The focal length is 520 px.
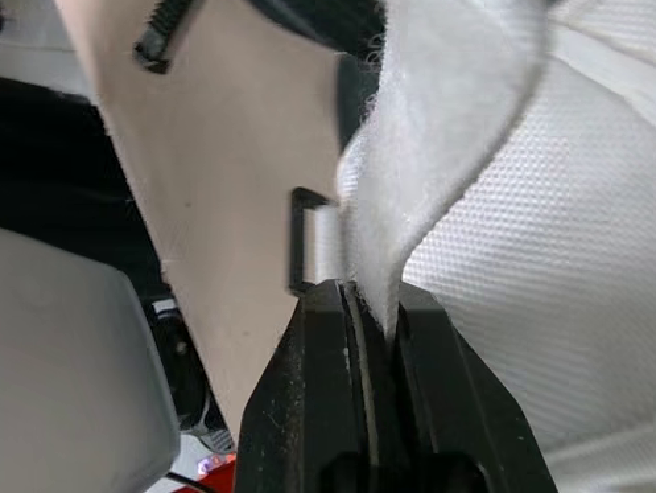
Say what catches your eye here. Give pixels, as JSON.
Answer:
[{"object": "white strap", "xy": [437, 185]}]

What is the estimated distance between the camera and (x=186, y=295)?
0.273m

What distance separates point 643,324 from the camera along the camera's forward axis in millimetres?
117

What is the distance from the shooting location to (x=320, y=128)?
203 millimetres

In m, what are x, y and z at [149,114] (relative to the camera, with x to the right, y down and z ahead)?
(-0.103, -0.076, 0.295)

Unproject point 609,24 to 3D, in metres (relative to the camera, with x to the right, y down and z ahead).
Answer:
(0.073, -0.057, 0.133)

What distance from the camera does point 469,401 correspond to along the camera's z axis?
0.205 ft

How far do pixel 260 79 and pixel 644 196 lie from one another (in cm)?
16.1

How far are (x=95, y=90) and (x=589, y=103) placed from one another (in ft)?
1.055

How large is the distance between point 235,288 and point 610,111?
0.555ft

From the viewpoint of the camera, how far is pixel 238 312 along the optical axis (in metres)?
0.242

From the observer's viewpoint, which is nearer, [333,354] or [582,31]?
[333,354]

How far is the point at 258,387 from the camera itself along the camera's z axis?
0.220 ft

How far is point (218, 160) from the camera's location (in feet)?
0.821

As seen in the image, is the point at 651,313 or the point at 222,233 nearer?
the point at 651,313

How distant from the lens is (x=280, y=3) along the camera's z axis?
0.141 metres

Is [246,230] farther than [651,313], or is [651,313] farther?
[246,230]
